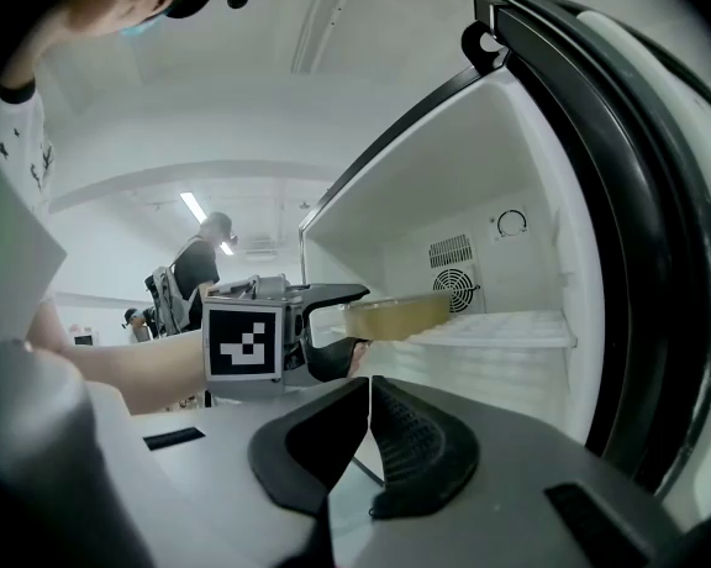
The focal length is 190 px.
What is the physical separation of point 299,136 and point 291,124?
0.469ft

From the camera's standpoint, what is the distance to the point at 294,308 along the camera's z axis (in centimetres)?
14.4

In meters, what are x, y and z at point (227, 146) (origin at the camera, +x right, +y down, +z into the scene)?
(-0.937, -0.981, 1.037)

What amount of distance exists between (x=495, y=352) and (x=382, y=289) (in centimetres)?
26.9

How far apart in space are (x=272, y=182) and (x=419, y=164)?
313.3 cm

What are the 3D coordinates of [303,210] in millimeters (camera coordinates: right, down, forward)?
(-1014, -1399, 3405)

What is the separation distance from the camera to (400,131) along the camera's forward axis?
0.473ft

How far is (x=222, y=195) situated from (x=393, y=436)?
12.090ft

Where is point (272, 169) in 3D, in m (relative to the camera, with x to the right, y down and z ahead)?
(-0.645, -0.863, 1.246)

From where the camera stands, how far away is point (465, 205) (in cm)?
25.8

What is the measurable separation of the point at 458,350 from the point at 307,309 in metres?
0.279

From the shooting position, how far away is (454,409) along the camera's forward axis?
0.207 feet

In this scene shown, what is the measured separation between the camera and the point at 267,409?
2.63 inches

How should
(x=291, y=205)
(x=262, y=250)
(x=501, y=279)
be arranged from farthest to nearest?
(x=262, y=250) → (x=291, y=205) → (x=501, y=279)

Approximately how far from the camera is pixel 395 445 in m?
0.074

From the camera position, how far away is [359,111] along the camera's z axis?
140.1cm

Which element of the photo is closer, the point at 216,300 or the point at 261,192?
the point at 216,300

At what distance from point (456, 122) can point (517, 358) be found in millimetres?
318

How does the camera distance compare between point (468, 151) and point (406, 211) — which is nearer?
point (468, 151)

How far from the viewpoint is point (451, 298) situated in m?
0.309

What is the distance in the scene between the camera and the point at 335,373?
185 millimetres

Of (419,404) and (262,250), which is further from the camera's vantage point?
(262,250)

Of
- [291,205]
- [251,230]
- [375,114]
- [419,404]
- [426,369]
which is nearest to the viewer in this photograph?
[419,404]
